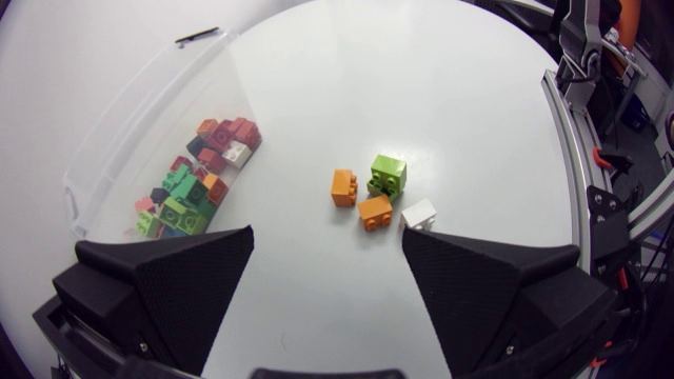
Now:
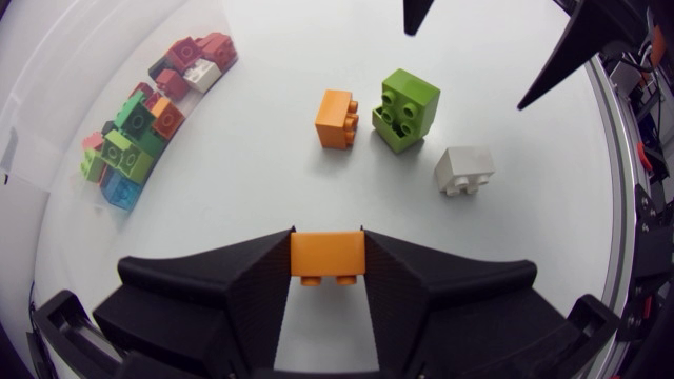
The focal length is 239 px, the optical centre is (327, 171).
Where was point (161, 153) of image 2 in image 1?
[213, 215]
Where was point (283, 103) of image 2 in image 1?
[304, 176]
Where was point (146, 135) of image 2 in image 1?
[203, 203]
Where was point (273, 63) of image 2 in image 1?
[291, 143]
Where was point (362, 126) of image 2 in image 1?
[361, 190]
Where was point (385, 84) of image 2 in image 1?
[373, 168]
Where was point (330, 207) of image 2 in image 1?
[345, 245]
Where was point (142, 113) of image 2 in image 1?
[199, 187]
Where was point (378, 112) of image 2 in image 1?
[371, 183]
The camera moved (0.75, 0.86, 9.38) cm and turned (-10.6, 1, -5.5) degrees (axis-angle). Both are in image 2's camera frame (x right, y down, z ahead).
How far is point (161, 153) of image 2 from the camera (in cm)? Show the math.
Match in image 1: (213, 215)
Lens distortion: too large to triangulate
Depth ≈ 20.6 cm
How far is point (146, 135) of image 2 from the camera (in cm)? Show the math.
Match in image 1: (203, 203)
Lens distortion: too large to triangulate
Depth ≈ 18.1 cm
